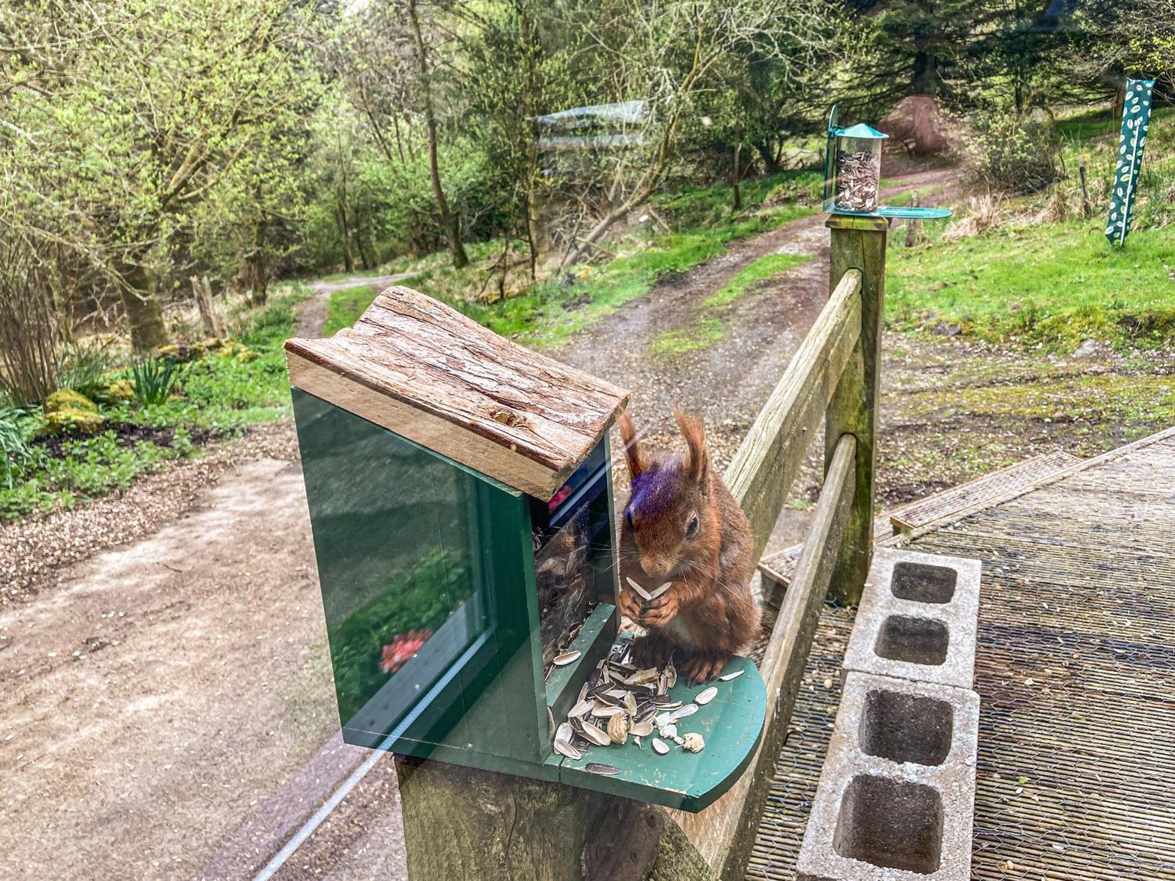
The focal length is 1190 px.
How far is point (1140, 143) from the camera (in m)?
2.73
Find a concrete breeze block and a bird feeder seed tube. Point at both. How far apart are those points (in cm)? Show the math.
Concrete breeze block: at (917, 618), depth ~ 255.7 cm
Bird feeder seed tube: at (858, 169), depth ~ 251.7 cm
Difference in the image plane ~ 96.6 cm
Depth difference = 255.7 - 251.7 = 4.0 cm
Total distance = sqrt(difference in the image plane**2 + depth difference**2) = sqrt(96.6**2 + 4.0**2) = 96.7 cm
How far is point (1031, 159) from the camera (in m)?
2.83
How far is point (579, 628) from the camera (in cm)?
132.1
